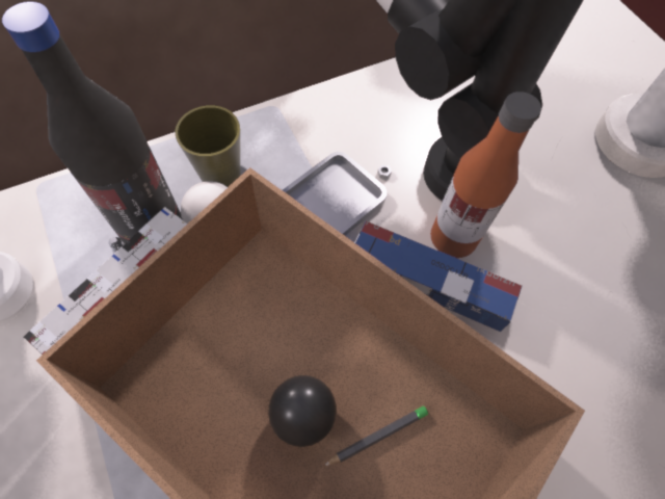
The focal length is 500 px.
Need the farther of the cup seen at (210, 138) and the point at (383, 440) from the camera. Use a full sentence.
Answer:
Between the point at (383, 440) and the cup seen at (210, 138), the one that lies farther from the camera is the cup seen at (210, 138).
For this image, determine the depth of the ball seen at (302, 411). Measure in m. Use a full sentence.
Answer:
From where the picture was taken, the ball seen at (302, 411) is about 0.453 m away.
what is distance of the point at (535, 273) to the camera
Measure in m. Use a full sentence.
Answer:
From the viewpoint of this photo, the point at (535, 273) is 0.599 m away.
